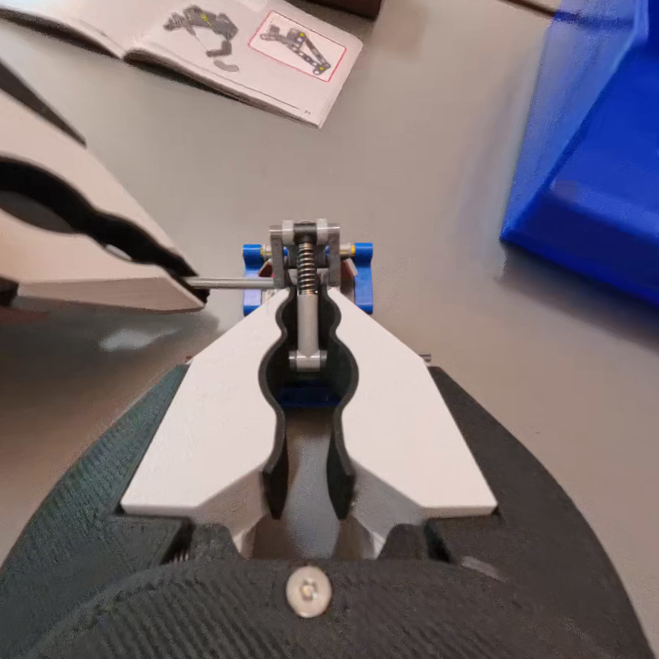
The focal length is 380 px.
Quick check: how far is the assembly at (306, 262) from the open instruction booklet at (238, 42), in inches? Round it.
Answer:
8
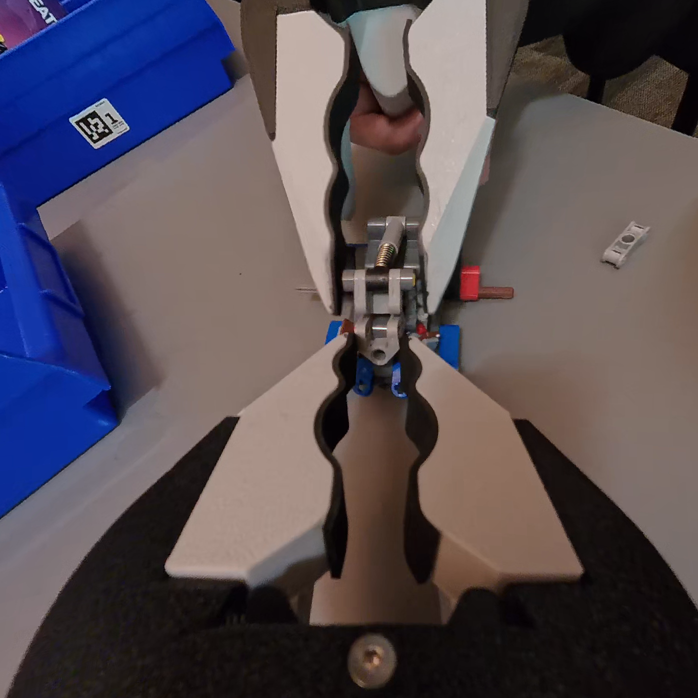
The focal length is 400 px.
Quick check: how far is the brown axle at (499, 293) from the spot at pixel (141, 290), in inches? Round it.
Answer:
9
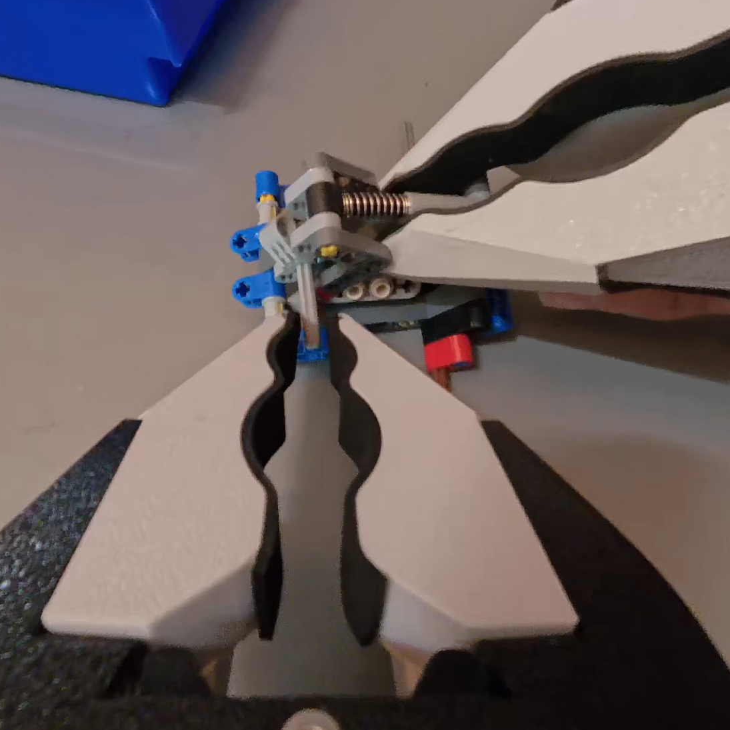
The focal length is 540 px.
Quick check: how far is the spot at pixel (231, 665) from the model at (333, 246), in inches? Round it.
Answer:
4
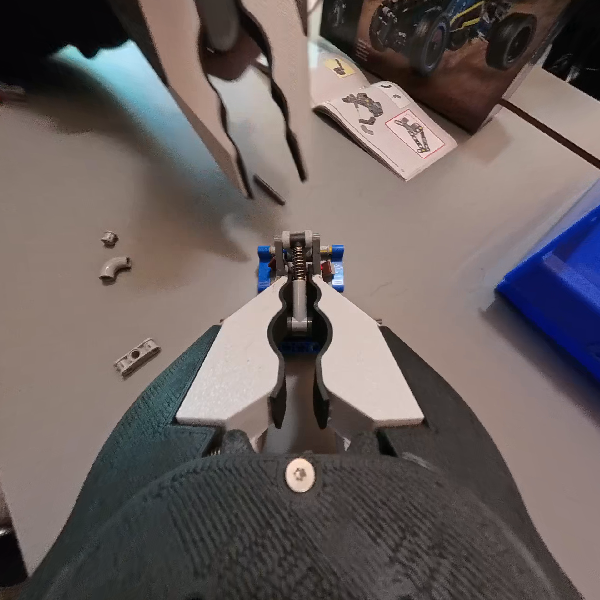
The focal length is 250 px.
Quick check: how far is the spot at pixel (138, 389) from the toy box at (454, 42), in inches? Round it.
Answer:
16
